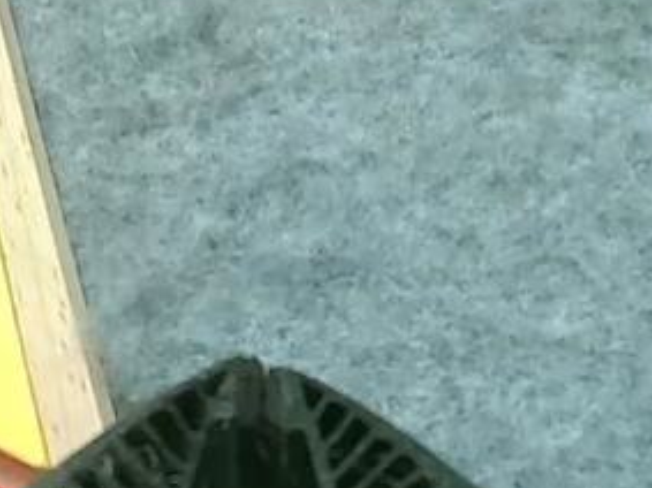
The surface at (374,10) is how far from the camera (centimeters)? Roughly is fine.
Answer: Estimated at 19cm.
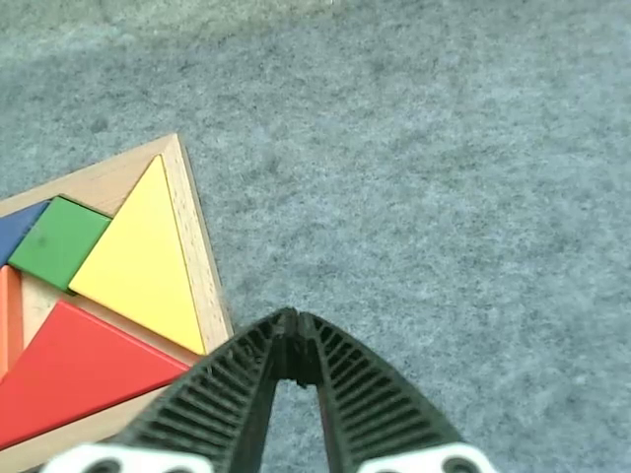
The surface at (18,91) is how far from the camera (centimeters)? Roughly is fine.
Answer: Estimated at 25cm.
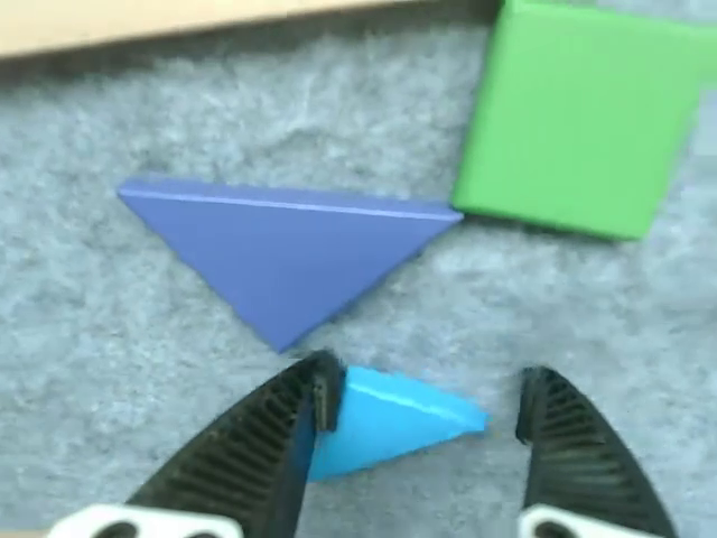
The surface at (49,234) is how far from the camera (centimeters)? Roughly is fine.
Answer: Estimated at 12cm.
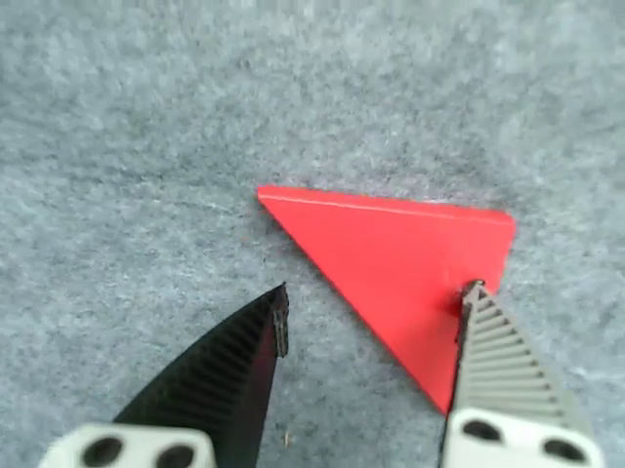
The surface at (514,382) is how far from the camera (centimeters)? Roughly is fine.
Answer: Estimated at 8cm.
